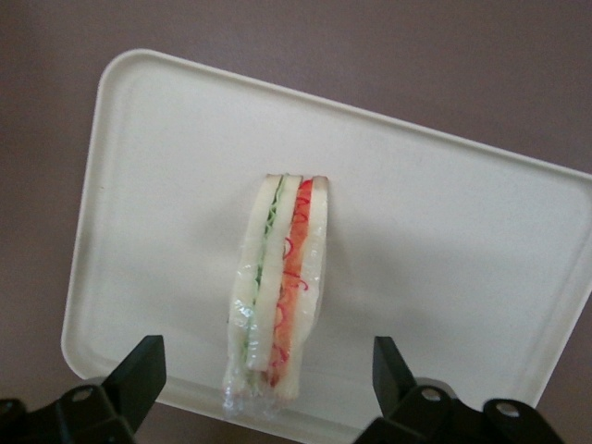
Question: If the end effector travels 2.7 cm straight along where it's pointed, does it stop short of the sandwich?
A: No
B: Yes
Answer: B

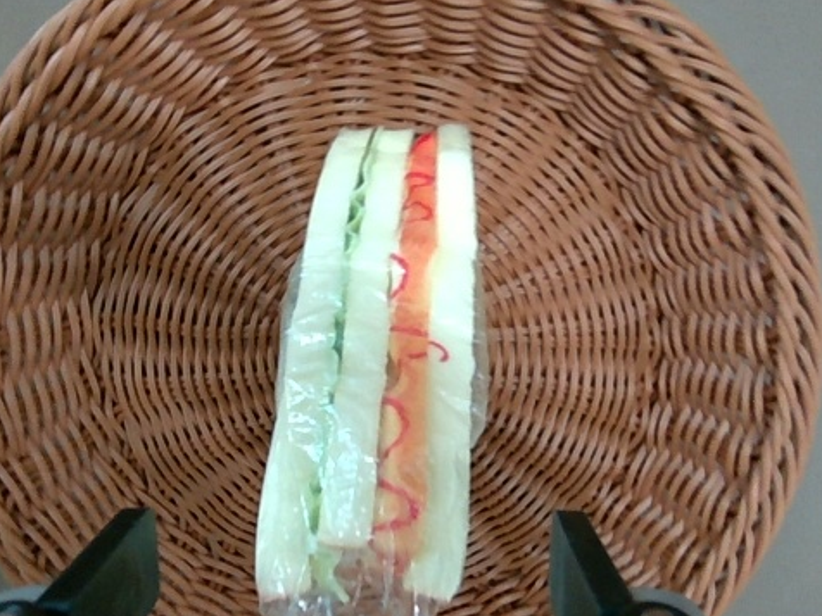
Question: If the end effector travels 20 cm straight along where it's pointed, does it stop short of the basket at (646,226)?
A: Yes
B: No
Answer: B

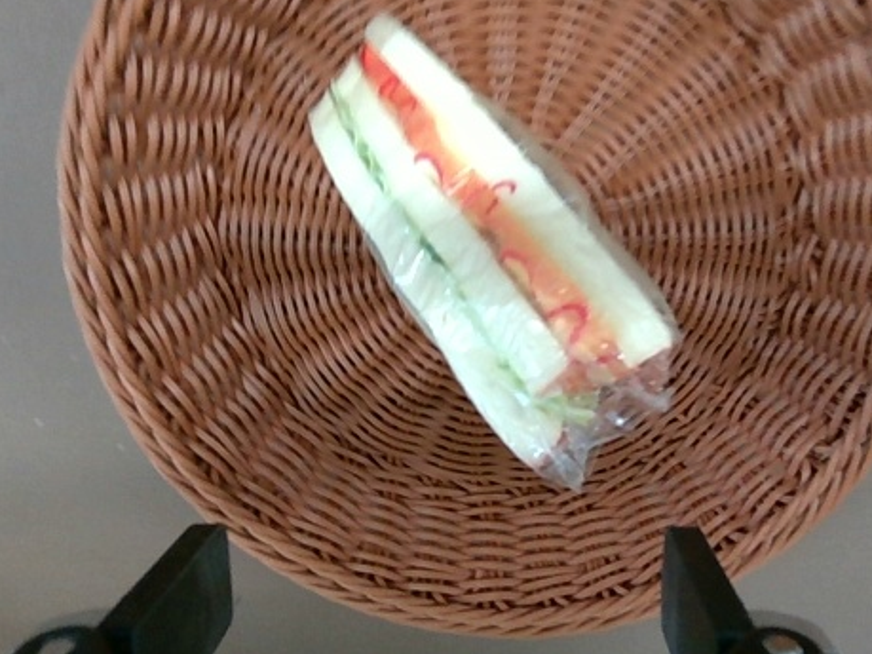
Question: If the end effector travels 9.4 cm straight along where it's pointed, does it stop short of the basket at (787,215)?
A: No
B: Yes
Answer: B

